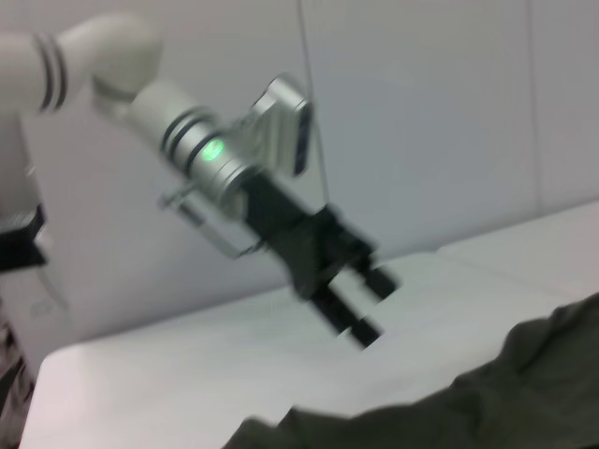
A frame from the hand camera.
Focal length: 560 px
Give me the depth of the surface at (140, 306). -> The depth is 81 cm.
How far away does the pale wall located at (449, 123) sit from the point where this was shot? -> Somewhere near 92 cm.
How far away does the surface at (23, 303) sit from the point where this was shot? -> Roughly 156 cm.
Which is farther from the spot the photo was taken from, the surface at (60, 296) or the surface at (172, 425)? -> It would be the surface at (60, 296).
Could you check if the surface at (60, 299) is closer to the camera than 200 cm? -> yep
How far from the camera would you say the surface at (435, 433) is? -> Maybe 41 cm.
